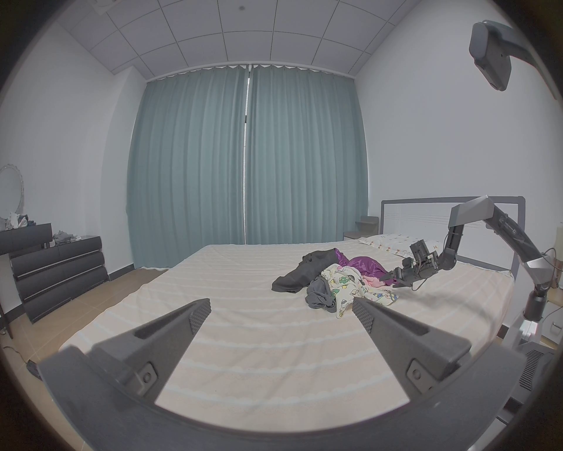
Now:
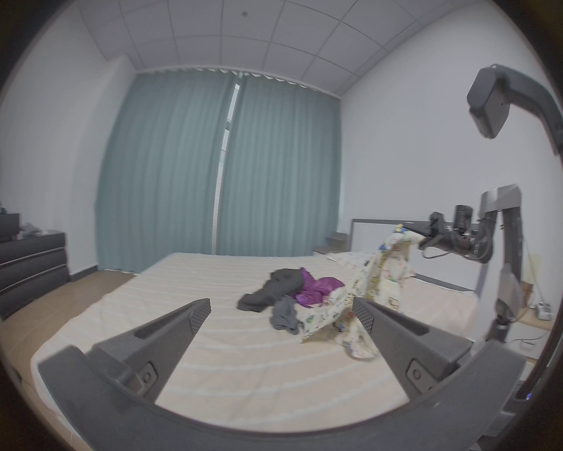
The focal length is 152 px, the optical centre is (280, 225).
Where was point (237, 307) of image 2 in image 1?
[272, 289]
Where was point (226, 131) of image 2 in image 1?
[245, 125]
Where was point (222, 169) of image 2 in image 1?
[246, 162]
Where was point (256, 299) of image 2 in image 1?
[291, 280]
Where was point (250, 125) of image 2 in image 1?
[268, 116]
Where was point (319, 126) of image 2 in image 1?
[337, 108]
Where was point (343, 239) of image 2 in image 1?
[374, 223]
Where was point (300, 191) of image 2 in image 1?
[325, 176]
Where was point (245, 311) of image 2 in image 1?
[280, 292]
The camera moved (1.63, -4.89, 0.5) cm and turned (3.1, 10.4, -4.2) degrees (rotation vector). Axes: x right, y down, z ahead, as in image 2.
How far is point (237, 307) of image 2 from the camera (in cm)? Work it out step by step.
In image 1: (272, 289)
Lens distortion: too large to triangulate
Estimated depth: about 58.1 cm
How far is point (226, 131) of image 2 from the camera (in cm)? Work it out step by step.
In image 1: (245, 125)
Lens distortion: too large to triangulate
Estimated depth: about 159.4 cm
